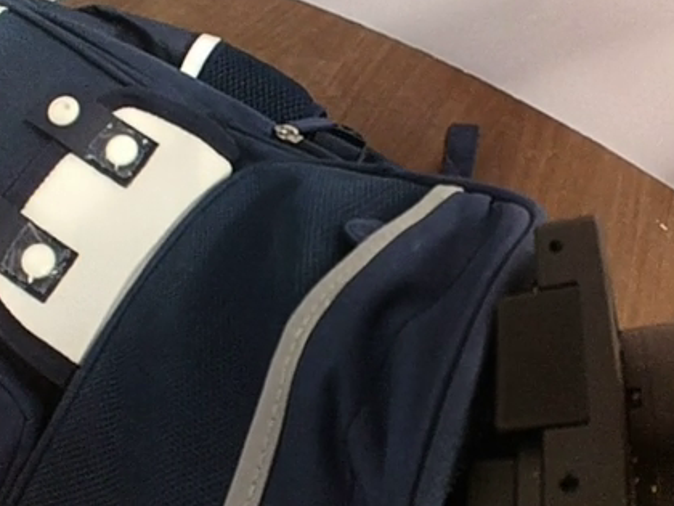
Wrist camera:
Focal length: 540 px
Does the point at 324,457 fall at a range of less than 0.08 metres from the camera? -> Nope
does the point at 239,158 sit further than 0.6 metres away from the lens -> Nope
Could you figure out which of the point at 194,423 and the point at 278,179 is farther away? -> The point at 278,179
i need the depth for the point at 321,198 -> 0.21 metres
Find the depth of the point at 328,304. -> 0.13 metres
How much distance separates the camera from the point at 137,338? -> 0.19 metres
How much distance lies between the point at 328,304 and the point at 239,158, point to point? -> 0.11 metres
